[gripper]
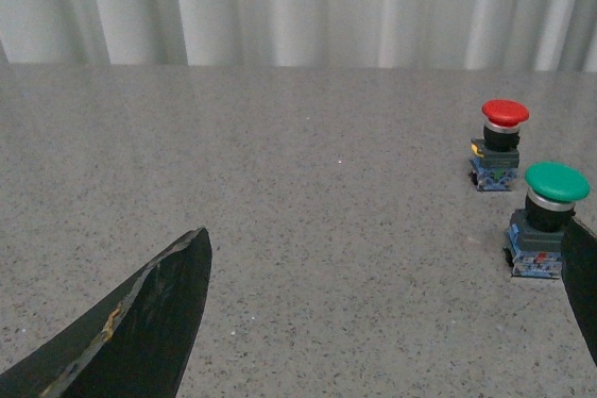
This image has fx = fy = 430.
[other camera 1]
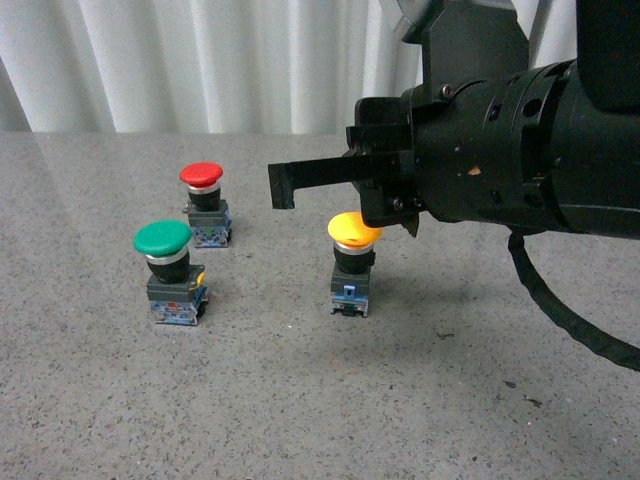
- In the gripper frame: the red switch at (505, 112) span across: 3.7 centimetres
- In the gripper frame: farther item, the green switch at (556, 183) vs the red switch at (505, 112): the red switch
